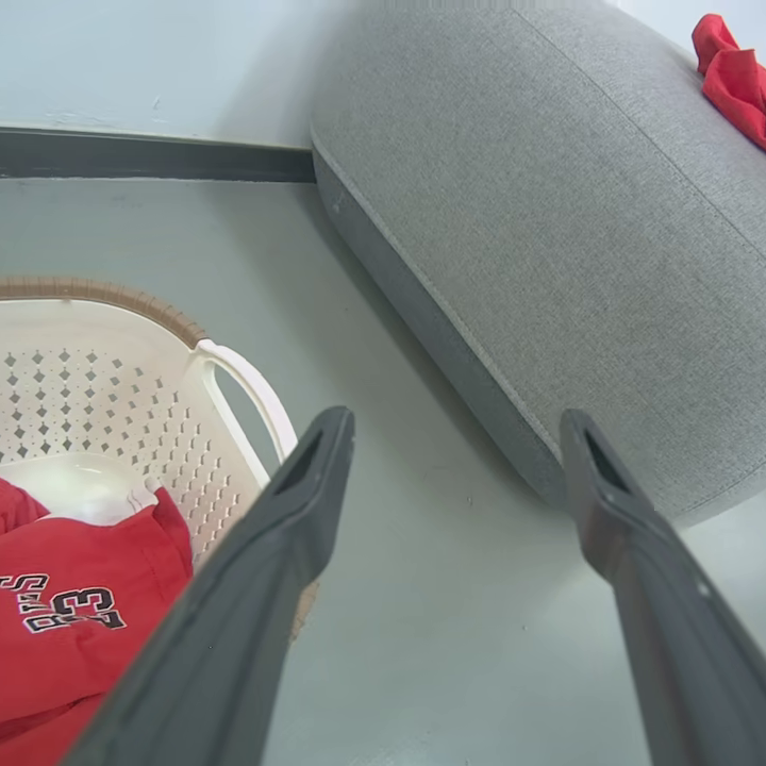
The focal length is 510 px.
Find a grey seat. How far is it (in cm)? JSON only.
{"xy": [622, 280], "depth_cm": 35.7}
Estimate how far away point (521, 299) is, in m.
0.406
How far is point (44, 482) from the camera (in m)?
0.311
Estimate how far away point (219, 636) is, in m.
0.061
